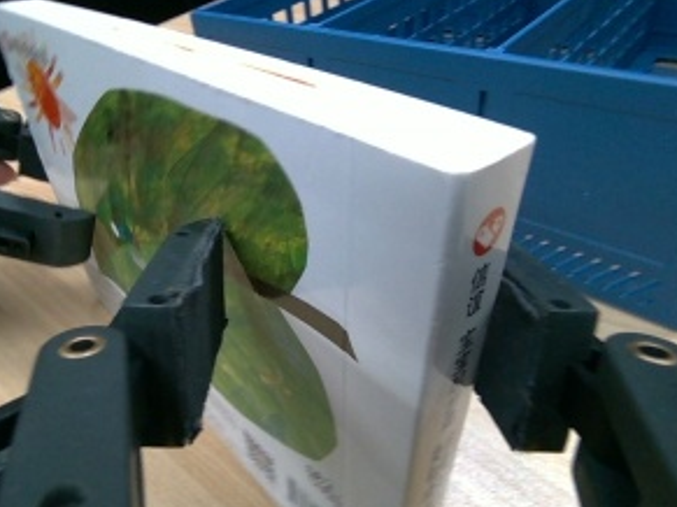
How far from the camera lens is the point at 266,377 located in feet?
0.371

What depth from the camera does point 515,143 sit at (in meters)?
0.067

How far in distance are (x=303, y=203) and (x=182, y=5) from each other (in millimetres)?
1493

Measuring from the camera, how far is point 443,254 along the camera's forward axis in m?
0.066

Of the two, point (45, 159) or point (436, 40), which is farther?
point (436, 40)

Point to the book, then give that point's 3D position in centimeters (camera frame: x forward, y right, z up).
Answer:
[266, 231], at (8.8, -1.3, 0.4)

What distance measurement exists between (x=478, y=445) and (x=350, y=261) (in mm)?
118

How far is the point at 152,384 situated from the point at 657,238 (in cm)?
17.6

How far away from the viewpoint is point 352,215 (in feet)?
0.238

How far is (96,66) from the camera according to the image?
0.122m

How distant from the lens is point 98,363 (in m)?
0.058

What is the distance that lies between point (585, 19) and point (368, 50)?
115mm

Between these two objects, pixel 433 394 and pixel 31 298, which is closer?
pixel 433 394

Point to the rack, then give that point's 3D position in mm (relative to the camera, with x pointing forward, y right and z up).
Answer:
(617, 117), at (165, 87, 43)

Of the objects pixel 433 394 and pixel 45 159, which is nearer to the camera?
pixel 433 394

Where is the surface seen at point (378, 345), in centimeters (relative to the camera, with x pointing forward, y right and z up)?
(8.0, 0.6, -1.4)

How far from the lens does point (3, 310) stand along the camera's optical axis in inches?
9.00

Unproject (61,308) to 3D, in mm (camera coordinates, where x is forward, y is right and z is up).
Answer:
(227, -130, -26)

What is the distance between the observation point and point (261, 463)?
15.1cm
